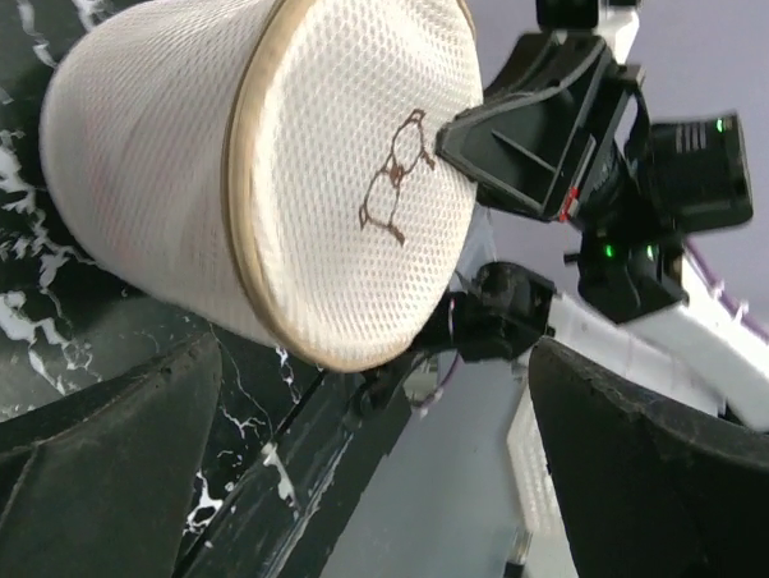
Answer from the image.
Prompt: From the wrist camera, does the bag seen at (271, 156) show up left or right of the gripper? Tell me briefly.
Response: That's left.

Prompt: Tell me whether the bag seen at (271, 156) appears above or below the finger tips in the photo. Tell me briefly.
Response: In the photo, the bag seen at (271, 156) is above the finger tips.

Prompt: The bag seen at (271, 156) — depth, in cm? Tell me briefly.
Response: Looks like 16.9 cm.

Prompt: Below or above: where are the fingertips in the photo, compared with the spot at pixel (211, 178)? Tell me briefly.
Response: In the photo, the fingertips are below the spot at pixel (211, 178).

